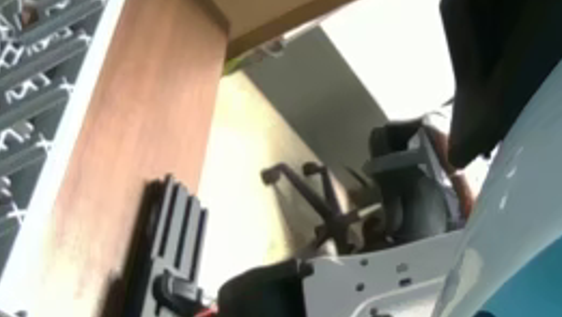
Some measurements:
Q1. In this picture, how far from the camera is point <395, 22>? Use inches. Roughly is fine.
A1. Maybe 111 in.

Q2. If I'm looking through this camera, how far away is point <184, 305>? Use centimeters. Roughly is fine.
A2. 61 cm from the camera.

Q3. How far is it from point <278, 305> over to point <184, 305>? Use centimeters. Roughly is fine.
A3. Just about 15 cm.

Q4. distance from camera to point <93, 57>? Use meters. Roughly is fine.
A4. Close to 0.59 m.

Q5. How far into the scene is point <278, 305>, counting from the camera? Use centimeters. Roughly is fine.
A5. Estimated at 48 cm.

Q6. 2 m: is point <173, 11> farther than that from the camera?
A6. No

